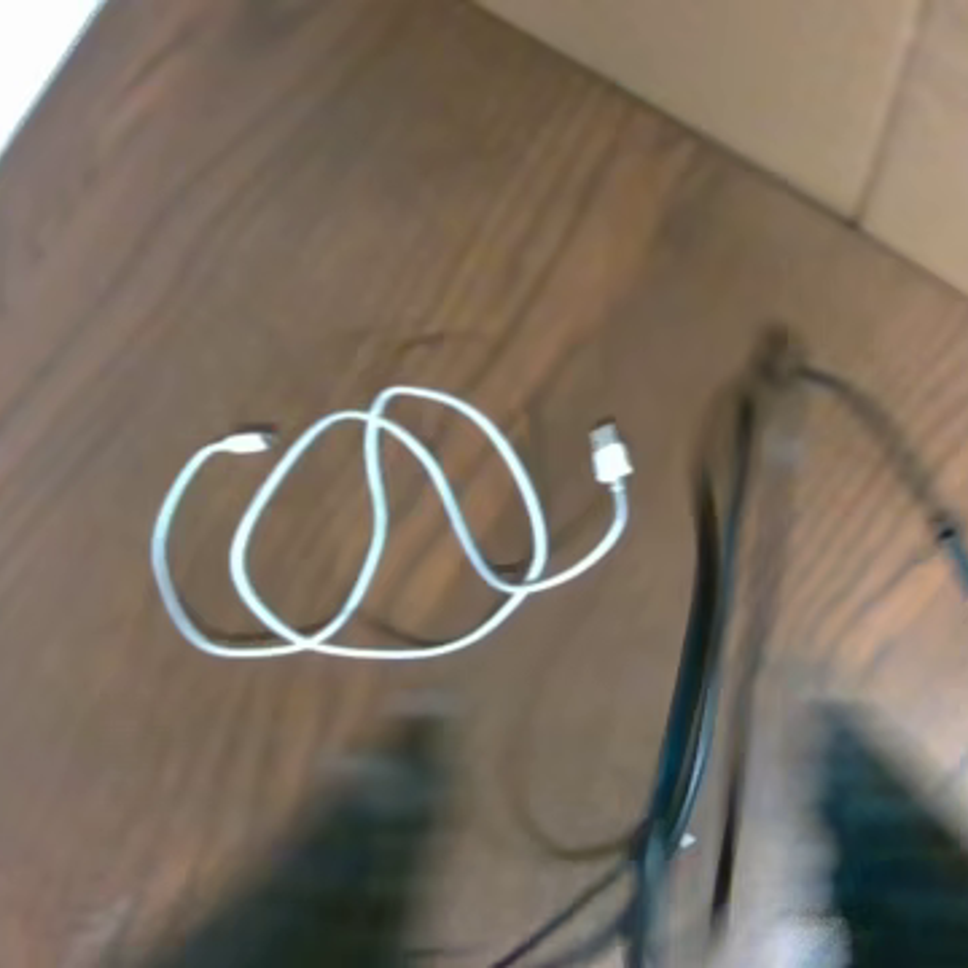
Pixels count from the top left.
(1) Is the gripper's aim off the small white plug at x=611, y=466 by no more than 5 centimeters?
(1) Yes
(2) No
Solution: (2)
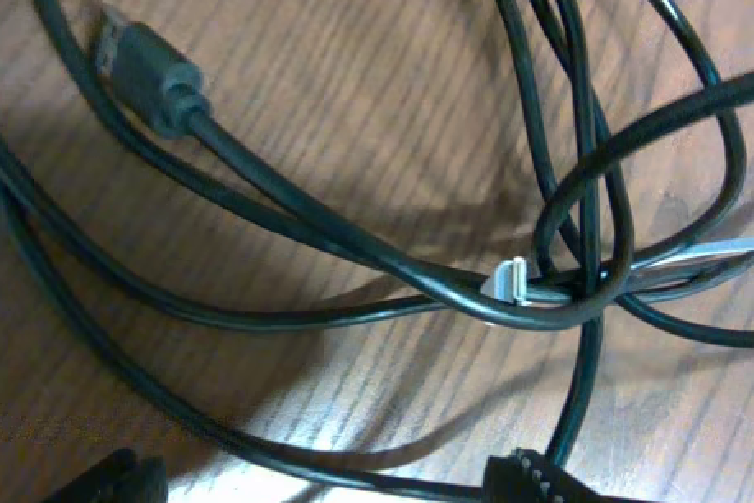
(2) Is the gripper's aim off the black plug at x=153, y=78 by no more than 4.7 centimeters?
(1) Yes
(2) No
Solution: (2)
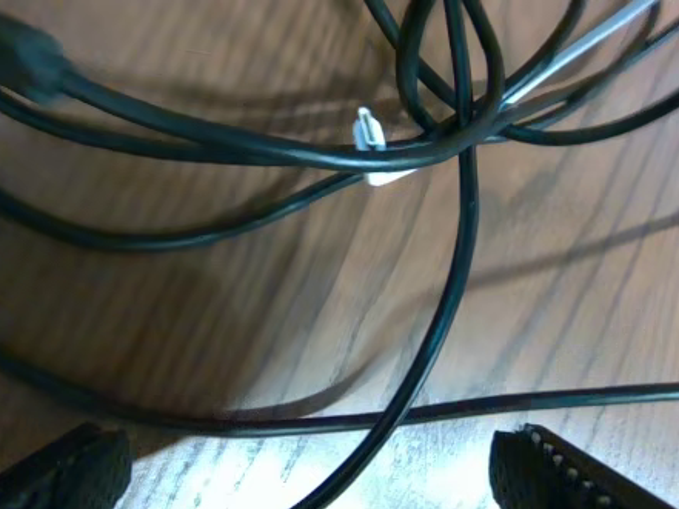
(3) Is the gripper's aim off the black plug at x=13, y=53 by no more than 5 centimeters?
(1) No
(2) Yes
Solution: (1)
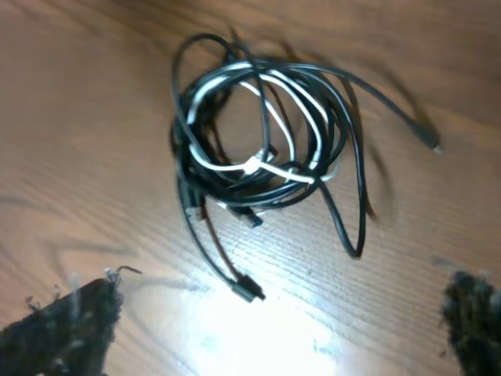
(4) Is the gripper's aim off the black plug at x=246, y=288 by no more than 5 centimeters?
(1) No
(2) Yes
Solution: (1)
